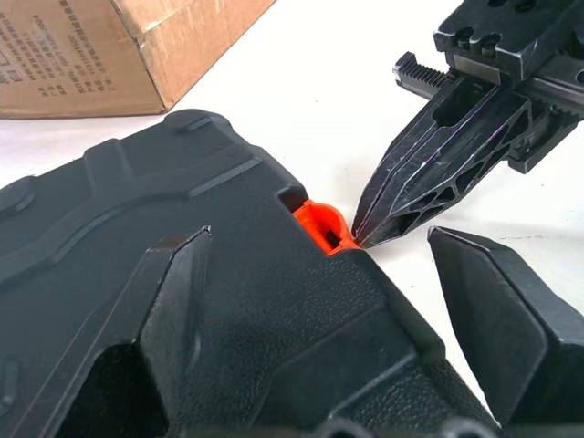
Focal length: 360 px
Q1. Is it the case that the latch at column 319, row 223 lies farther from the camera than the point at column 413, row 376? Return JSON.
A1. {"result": true}

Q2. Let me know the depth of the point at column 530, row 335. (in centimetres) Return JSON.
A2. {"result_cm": 6.2}

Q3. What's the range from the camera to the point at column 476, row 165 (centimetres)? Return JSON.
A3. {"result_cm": 12.7}

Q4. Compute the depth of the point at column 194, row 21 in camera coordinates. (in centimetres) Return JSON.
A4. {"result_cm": 34.9}

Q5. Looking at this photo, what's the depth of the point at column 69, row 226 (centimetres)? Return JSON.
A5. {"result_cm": 16.3}

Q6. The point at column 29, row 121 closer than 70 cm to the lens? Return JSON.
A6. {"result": true}

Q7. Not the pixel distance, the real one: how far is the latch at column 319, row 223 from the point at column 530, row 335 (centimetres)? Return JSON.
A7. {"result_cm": 8.7}

